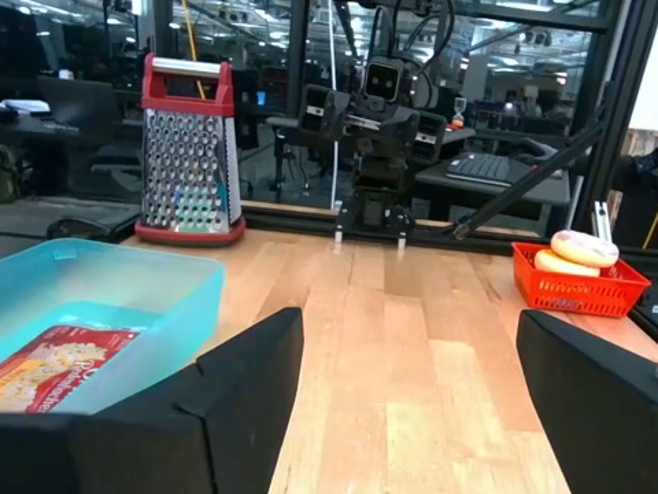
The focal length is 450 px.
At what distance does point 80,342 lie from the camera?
15.79 inches

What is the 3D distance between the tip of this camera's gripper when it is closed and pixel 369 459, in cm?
24.6

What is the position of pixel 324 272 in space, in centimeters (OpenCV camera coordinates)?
(-0.5, 3.6, 63.2)

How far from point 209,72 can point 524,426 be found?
0.57 m

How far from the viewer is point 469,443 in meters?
0.33

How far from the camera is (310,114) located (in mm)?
589

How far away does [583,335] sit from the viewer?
85mm

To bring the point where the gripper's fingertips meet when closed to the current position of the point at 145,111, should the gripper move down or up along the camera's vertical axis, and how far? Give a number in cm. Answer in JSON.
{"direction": "up", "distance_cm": 20.4}

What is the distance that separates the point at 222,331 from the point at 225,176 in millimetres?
278

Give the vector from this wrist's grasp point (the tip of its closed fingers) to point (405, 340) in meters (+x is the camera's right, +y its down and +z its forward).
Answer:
(0.062, 0.081, 0.362)

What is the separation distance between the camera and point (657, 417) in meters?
0.06

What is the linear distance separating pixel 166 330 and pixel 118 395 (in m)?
0.06

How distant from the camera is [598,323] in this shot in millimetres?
543

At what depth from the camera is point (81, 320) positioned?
17.92 inches

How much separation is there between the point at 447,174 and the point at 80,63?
9.797 feet

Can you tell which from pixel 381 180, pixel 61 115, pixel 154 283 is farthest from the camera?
pixel 61 115

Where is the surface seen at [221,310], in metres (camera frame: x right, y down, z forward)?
(-0.119, 0.071, 0.507)

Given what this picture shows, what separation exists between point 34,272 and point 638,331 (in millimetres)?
696

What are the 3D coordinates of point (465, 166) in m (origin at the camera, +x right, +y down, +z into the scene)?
(0.352, -0.206, 1.118)

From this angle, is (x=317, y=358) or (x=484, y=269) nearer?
(x=317, y=358)

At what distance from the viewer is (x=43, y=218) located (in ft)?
10.39

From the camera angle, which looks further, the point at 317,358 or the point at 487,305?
the point at 487,305

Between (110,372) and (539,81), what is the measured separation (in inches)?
127.80

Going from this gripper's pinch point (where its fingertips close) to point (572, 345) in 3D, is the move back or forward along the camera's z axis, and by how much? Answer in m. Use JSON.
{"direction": "back", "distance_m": 0.029}

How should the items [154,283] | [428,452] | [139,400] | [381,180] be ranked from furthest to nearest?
1. [381,180]
2. [154,283]
3. [428,452]
4. [139,400]

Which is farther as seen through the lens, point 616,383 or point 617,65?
point 617,65

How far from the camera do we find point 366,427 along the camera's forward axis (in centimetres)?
34.6
